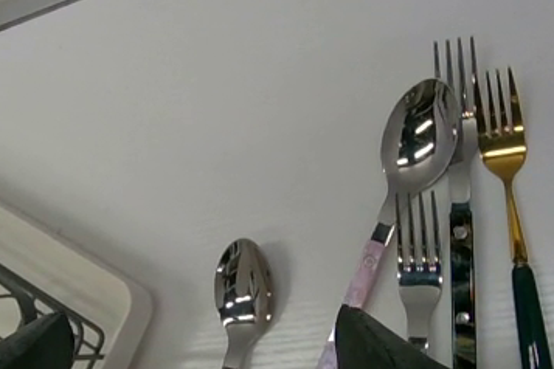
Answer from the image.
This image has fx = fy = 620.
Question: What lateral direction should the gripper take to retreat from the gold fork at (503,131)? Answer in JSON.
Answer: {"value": "left"}

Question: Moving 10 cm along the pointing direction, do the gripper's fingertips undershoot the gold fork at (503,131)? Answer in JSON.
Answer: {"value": true}

